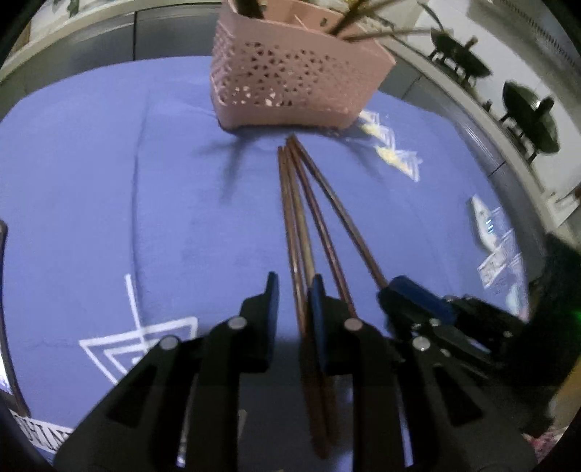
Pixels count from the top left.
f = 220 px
- The pink perforated basket at pixel x=291, y=80 is how far from the camera? Use a full sentence.
- The pink perforated basket at pixel x=291, y=80 is at a depth of 5.9 inches.
- distance from camera to the spot at pixel x=272, y=203? Use a full sentence.
- The range from the camera to the spot at pixel x=272, y=203 is 6.2 inches.
- Estimate the camera's range to the spot at pixel x=283, y=359. Use a full sentence.
- The z-distance from the camera to the spot at pixel x=283, y=359 is 4.5 inches.
- Depth-wise, the spot at pixel x=161, y=347 or the spot at pixel x=460, y=139: which comes first? Use a full sentence.
- Depth-wise, of the spot at pixel x=161, y=347 and the spot at pixel x=460, y=139, the nearer is the spot at pixel x=161, y=347.
- how far is it the spot at pixel x=272, y=337 to the pink perforated basket at pixel x=291, y=80
Use a full sentence.
- In the real scene, the spot at pixel x=272, y=337 and the pink perforated basket at pixel x=291, y=80 are separated by 7.0 inches, point to point.
